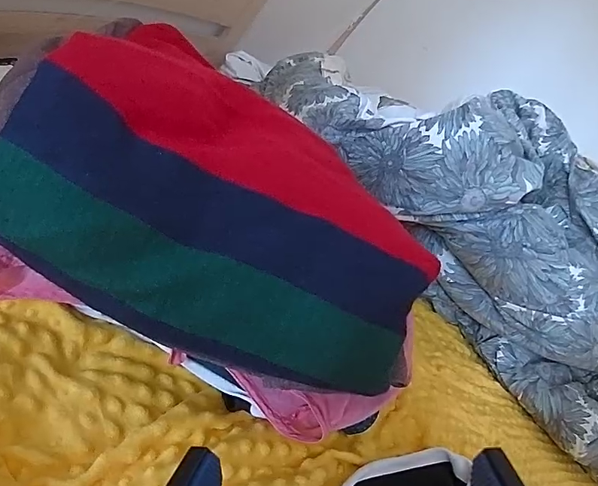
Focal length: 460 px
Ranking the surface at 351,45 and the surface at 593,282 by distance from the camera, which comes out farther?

the surface at 351,45

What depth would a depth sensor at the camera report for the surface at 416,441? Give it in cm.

39.4 centimeters

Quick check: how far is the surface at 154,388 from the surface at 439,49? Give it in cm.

112.3 centimeters

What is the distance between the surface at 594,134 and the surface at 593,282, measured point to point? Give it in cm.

67.6 centimeters

